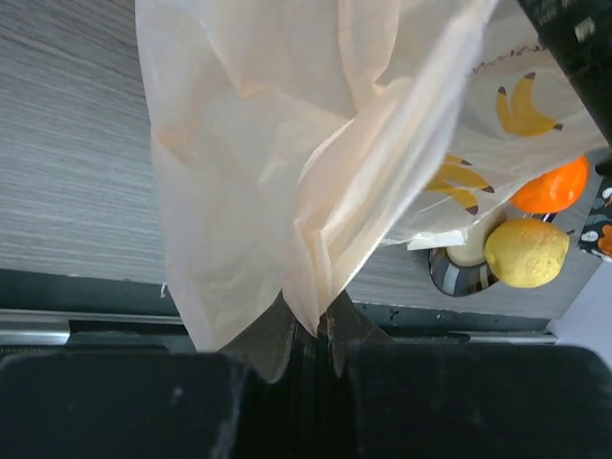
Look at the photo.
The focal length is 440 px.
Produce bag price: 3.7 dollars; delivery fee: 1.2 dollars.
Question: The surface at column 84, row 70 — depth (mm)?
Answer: Roughly 210 millimetres from the viewpoint.

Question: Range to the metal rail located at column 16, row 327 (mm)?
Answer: That's 259 millimetres.

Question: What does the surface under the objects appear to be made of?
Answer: It appears to be made of grey wood or a wood-grain laminate.

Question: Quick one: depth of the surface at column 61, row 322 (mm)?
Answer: The depth is 277 millimetres.

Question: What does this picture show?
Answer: A robot-style gripper is holding a crumpled, pale bag with a banana print over a grey surface, with fruit-like objects nearby.

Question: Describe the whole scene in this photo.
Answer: A dark gripper at the bottom pinches a thin, pale bag printed with yellow bananas above a grey wood-grain surface. To the right are an orange item and a yellow, rounded item that look like fruit, next to a dark container. Another dark mechanical part reaches in from the top right corner.

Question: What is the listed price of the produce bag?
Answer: 3.7 dollars

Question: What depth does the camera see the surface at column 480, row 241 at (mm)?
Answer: 469 millimetres, roughly.

